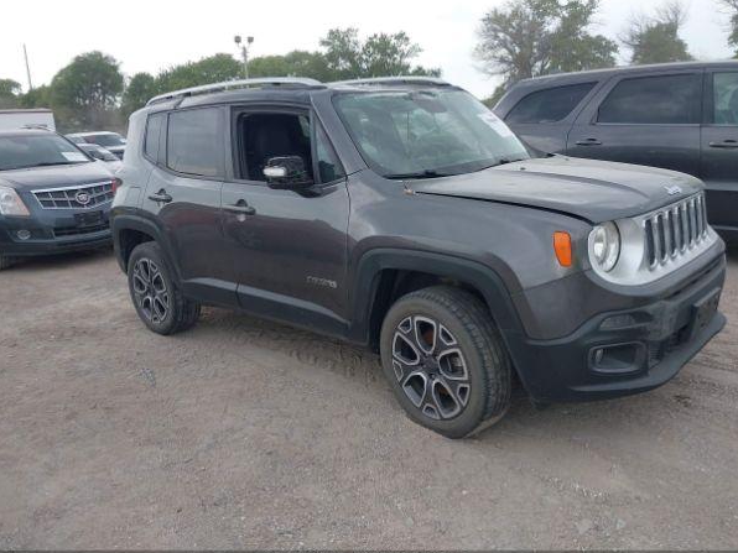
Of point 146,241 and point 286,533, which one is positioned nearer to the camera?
point 286,533

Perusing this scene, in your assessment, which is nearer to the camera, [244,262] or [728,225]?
[244,262]

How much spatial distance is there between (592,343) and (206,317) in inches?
146

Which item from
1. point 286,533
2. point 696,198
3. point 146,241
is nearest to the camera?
point 286,533

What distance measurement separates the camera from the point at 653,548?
2686mm

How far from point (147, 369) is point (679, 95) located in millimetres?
5117

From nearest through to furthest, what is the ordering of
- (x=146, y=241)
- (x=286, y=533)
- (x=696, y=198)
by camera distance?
1. (x=286, y=533)
2. (x=696, y=198)
3. (x=146, y=241)

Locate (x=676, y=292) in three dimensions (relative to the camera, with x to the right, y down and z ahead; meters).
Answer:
(1.43, 0.07, 3.25)

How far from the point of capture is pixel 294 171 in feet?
12.5

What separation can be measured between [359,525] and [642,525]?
1146 mm

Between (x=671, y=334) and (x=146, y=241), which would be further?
(x=146, y=241)

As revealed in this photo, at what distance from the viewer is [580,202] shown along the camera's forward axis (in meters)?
3.14

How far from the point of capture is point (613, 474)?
10.4 feet

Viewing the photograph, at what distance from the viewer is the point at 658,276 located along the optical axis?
321 centimetres

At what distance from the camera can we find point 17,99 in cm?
7452

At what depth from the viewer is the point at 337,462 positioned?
3.45 m

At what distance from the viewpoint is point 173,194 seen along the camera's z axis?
16.0ft

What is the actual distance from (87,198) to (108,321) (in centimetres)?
291

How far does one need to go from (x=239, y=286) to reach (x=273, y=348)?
0.70m

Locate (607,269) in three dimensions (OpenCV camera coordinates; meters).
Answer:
(1.05, -0.03, 3.09)

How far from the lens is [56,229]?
8.08 m

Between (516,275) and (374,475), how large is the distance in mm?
1158

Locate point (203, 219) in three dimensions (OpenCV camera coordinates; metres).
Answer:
(-1.09, -0.38, 4.63)
